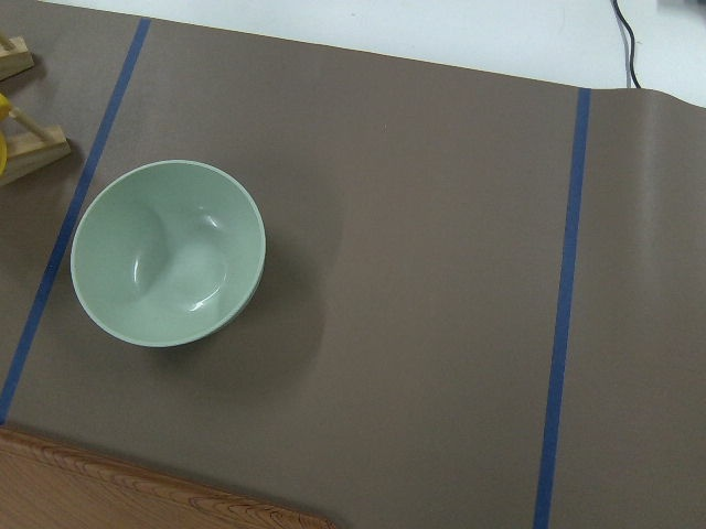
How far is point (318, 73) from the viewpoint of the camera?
45.7 cm

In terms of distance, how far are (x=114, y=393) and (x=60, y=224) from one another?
0.150 m

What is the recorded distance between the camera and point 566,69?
549 mm

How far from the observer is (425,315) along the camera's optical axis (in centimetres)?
39.2

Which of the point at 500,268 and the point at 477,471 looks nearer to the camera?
the point at 477,471

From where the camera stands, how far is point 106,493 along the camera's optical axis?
1.153 feet

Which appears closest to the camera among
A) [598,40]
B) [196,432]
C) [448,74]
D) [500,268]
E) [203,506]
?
[203,506]

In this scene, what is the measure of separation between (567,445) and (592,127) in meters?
0.260

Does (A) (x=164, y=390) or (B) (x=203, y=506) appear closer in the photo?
(B) (x=203, y=506)

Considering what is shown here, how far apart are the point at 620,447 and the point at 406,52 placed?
0.432m

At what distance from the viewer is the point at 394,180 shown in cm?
42.5

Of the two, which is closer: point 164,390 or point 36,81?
point 164,390

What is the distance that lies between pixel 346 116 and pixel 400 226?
11.1 centimetres

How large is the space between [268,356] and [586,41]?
0.481 m

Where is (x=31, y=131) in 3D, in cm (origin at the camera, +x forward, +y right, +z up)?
(41.4, -26.1, 11.0)

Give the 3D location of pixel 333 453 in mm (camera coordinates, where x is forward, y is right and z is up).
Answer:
(365, -14, -133)

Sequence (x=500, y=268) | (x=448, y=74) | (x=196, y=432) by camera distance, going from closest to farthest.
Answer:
1. (x=196, y=432)
2. (x=500, y=268)
3. (x=448, y=74)

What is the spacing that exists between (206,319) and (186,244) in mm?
64

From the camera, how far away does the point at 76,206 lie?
42.5 centimetres

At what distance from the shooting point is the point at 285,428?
1.218 feet

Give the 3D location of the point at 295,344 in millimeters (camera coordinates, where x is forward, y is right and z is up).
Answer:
(389, -44, -58)

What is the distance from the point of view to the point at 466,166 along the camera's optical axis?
1.401ft

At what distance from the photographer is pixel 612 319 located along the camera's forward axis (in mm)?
388
